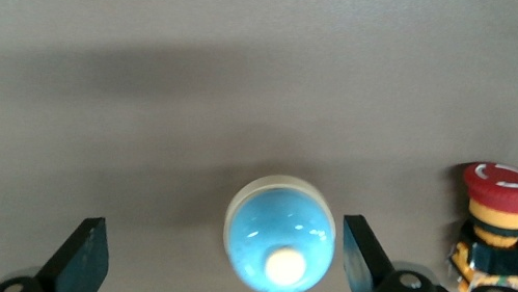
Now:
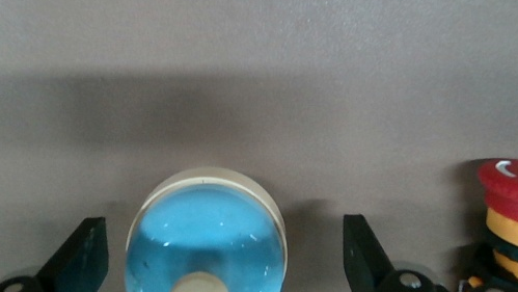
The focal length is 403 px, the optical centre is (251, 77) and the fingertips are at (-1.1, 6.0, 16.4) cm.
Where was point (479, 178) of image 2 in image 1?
[464, 178]
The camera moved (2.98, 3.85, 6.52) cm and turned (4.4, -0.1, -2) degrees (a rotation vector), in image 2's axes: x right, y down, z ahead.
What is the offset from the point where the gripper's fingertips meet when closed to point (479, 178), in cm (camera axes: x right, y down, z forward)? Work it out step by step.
Match in image 1: (464, 178)
Lens distortion: small
Without the rotation = (464, 178) rotated by (-4.4, 0.1, 2) degrees = (466, 219)
Shift in y = 219 - 178 = 41 px
Pixels from centre = 219 - 77 = 142 px
Depth = (focal length · move down - pixels from centre · move ahead) / shift = (403 · 3.85 - 142 · 6.52) / 41 = (1551.55 - 925.84) / 41 = 625.71 / 41 = 15.3 cm
Right of the camera = (x - centre x) · depth / focal length = (479 - 251) · 15.3 / 403 = 8.7 cm
Down from the camera = (y - centre y) · depth / focal length = (178 - 77) · 15.3 / 403 = 3.8 cm
From the fingertips = (right, down, depth) - fingertips = (8.7, 3.8, 15.3) - (-1.1, 6.0, 16.4) = (9.8, -2.2, -1.1) cm
Would the fingertips close on that exact spot? no
